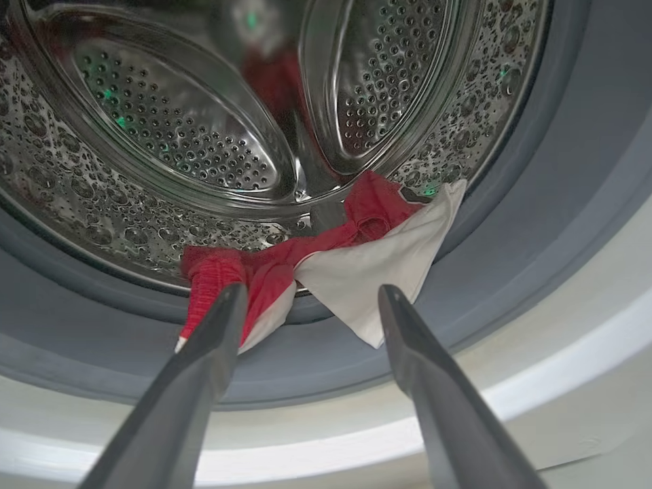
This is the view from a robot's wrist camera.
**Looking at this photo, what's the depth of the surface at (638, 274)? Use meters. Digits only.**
0.153

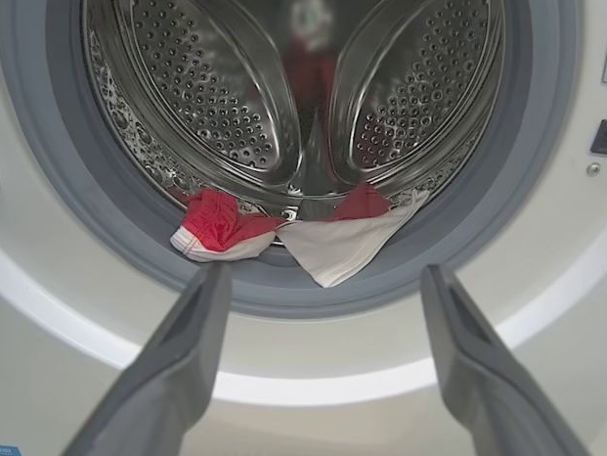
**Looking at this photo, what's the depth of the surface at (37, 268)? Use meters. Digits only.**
0.344

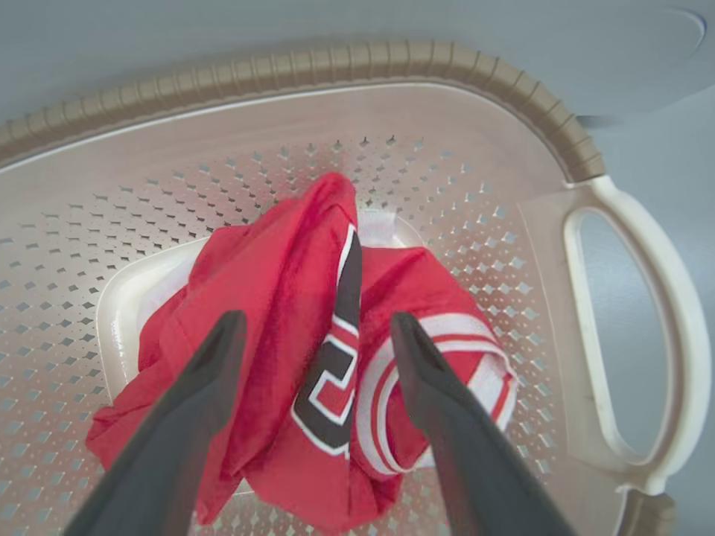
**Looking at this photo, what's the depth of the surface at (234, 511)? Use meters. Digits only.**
0.202

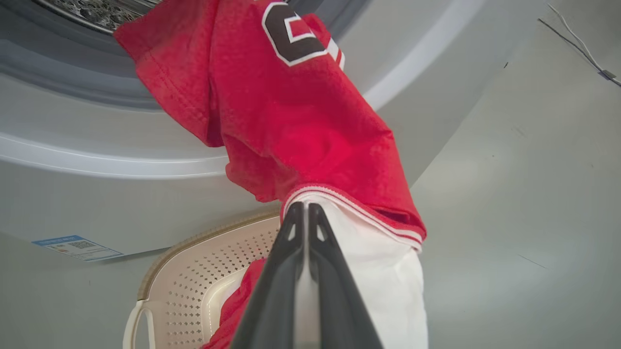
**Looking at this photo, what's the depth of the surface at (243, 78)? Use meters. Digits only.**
0.144

